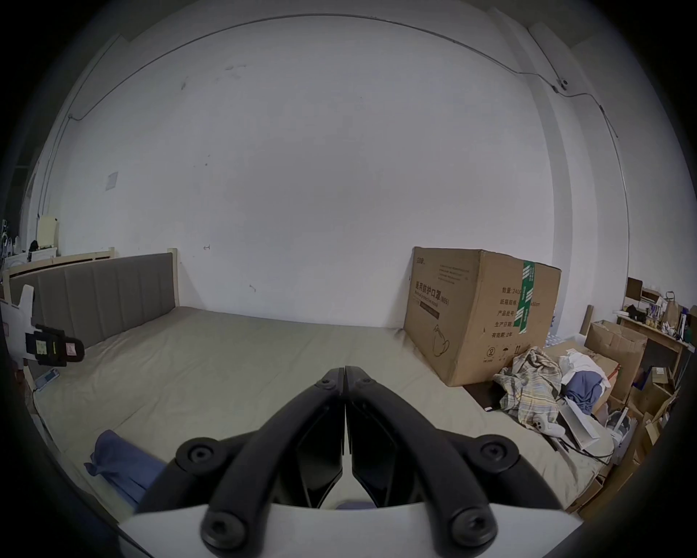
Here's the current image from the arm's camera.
Q1. How far is point column 214, row 267 from where the picture was taken?
A1. 110.6 cm

Q2. How far does point column 260, row 296 lie from the point of view of this shot?
A2. 115.0 cm

Q3. How much further from the lens than point column 410, row 373 is point column 263, row 250?
A3. 38.9 cm

Q4. How far from the camera would you say point column 390, row 292 is?
A4. 118.5 cm

Q5. Estimate, in the real 3D scene, the distance from point column 260, row 296 to point column 410, row 373.
A5. 91.0 cm

Q6. Based on this photo, what's the distance between point column 296, row 156 and point column 390, row 292?
A6. 96.9 cm

Q7. For this image, determine the depth of point column 416, row 210.
A7. 111.2 cm

Q8. What's the distance to point column 296, row 156 from the camera position?
A8. 103.2 cm

